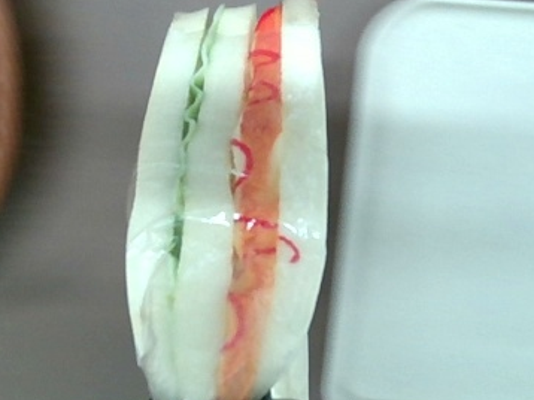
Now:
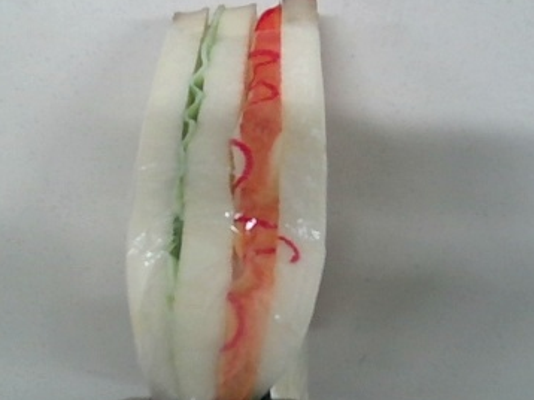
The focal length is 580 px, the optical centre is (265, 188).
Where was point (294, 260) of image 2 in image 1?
moved
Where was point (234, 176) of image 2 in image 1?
moved
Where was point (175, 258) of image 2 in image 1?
moved
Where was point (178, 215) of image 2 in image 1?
moved
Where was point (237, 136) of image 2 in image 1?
moved
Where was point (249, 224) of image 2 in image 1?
moved
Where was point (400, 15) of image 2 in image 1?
out of view
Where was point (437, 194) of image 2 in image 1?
out of view
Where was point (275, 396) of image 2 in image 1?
on the gripper
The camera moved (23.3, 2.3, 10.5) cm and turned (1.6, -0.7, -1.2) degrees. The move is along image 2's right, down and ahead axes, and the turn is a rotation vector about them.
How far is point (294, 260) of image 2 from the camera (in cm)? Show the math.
Same point in image 1: it moved, so can't triangulate
Depth ≈ 13.7 cm
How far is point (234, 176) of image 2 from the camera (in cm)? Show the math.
Same point in image 1: it moved, so can't triangulate
Depth ≈ 14.8 cm
